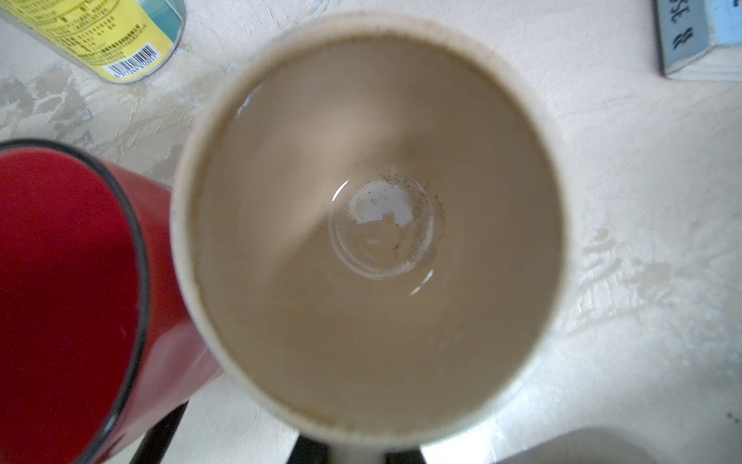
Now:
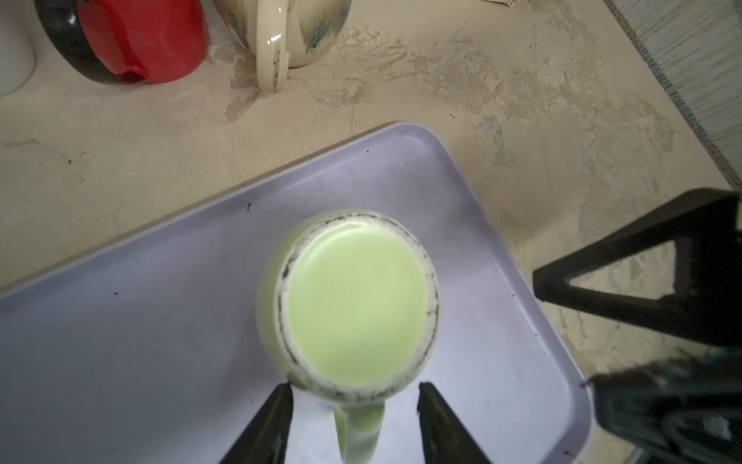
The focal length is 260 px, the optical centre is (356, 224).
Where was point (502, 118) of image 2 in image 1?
out of view
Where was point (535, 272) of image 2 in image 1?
moved
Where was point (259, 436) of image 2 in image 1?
on the gripper
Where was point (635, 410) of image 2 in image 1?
moved
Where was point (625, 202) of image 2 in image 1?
out of view
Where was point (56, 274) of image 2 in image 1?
out of view
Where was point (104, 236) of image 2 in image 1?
out of view
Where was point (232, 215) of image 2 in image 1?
out of view
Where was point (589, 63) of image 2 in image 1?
out of view
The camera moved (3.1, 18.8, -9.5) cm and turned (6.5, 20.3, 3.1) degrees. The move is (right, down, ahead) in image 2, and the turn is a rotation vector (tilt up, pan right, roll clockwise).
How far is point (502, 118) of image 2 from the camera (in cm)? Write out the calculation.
Match in image 1: out of view, so can't triangulate
Depth ≈ 26.9 cm
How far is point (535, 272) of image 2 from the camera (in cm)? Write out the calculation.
Match in image 1: it moved, so can't triangulate
Depth ≈ 13.3 cm
